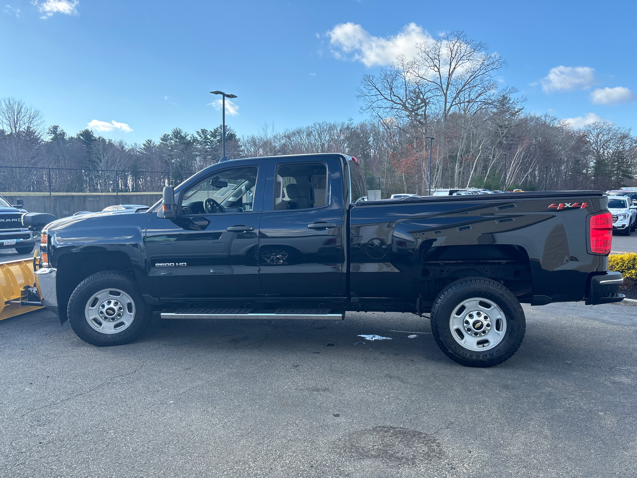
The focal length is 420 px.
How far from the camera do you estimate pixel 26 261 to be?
20.9ft

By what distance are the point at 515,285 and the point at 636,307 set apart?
350 cm

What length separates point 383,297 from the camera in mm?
4520

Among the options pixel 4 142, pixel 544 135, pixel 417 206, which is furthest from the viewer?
pixel 544 135

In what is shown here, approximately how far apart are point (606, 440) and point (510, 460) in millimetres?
794

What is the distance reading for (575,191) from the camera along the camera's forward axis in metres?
4.25

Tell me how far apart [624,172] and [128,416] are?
9376cm

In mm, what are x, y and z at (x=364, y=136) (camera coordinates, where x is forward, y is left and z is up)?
(64812, -7105, 15705)

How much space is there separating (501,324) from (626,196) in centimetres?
2052

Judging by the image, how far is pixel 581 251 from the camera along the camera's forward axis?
4.12 metres

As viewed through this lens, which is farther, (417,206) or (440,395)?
(417,206)

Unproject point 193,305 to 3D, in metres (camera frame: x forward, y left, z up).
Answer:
(4.92, 1.45, -0.78)

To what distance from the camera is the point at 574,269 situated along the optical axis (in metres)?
4.16

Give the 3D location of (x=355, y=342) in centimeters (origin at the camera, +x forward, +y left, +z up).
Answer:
(507, -45, -124)

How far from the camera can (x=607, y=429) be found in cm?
309

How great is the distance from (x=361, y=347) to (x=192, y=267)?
2.12 m

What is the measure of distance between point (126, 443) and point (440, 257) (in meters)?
3.29

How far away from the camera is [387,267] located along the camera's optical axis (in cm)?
440

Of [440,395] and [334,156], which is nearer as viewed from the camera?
[440,395]

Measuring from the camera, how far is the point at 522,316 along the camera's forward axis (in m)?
4.15

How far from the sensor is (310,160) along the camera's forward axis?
15.4ft

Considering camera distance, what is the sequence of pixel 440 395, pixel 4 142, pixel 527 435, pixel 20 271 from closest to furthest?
pixel 527 435
pixel 440 395
pixel 20 271
pixel 4 142
